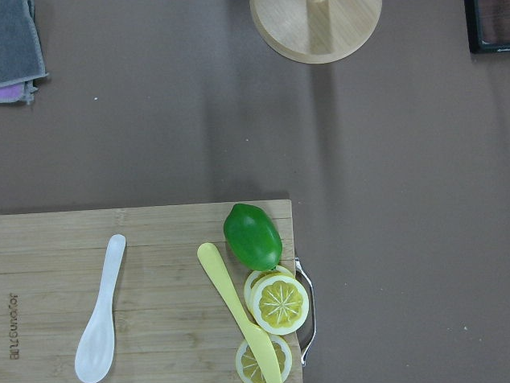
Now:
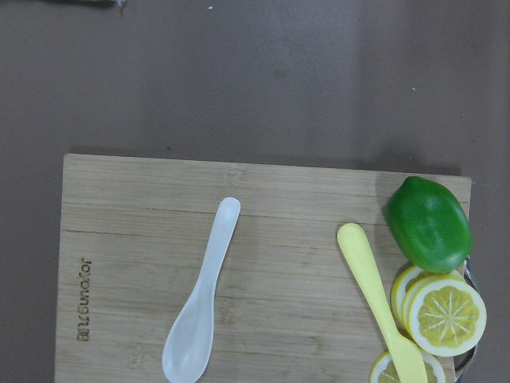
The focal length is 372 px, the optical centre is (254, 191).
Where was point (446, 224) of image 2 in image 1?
[256, 235]
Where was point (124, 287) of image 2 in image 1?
[43, 313]
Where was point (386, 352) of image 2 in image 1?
[244, 338]
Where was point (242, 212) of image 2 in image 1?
[128, 244]
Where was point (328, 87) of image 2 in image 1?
[186, 145]
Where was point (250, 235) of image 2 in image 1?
[135, 261]
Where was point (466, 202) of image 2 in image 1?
[289, 217]
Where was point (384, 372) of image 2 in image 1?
[245, 355]
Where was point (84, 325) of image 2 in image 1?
[14, 346]
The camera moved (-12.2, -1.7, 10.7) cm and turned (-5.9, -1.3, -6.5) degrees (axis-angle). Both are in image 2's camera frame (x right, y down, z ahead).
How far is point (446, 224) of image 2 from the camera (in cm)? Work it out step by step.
Match in image 1: (256, 235)
Lens distortion: small
Without the rotation = (256, 235) rotated by (5.9, 1.3, 6.5) degrees = (262, 197)
Parallax in x = 262 − 446 = -184 px
Pixels from centre = 262 − 254 = 8 px
Depth = (focal length × move right − pixels from centre × move ahead) ÷ parallax = (372 × (-12.2) − 8 × 10.7) ÷ (-184) = (-4538.4 − 85.6) ÷ (-184) = -4624 ÷ (-184) = 25.1 cm
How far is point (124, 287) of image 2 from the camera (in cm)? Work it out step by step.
Match in image 1: (43, 313)
Lens distortion: small
Without the rotation = (43, 313) rotated by (5.9, 1.3, 6.5) degrees = (49, 248)
Parallax in x = 49 − 124 = -75 px
Pixels from centre = 49 − 254 = -205 px
Depth = (focal length × move right − pixels from centre × move ahead) ÷ parallax = (372 × (-12.2) − (-205) × 10.7) ÷ (-75) = (-4538.4 − (-2193.5)) ÷ (-75) = -2344.9 ÷ (-75) = 31.3 cm
